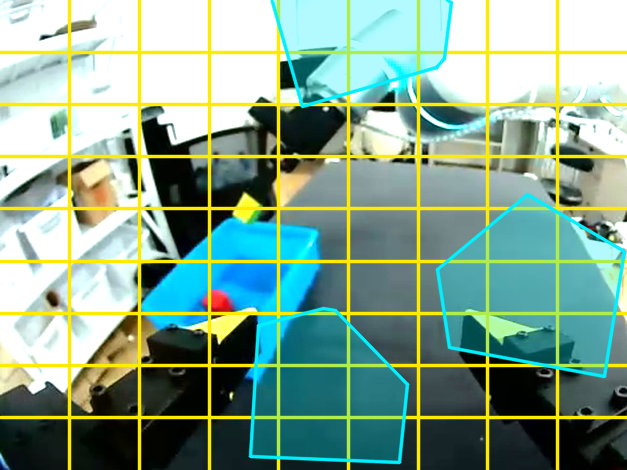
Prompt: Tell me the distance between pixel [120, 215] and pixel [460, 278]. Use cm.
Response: 141.5 cm

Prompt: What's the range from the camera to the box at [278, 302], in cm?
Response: 31.5 cm

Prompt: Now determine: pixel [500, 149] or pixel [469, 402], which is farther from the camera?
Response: Pixel [500, 149]

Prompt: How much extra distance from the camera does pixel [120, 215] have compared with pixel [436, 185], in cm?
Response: 44.6 cm

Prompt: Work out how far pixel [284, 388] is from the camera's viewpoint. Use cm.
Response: 27.9 cm

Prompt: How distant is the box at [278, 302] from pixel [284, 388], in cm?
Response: 10.0 cm

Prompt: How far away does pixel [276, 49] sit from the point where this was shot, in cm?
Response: 275.7 cm

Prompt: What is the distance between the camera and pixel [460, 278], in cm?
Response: 39.1 cm

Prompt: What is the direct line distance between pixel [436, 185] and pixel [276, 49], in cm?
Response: 299.3 cm

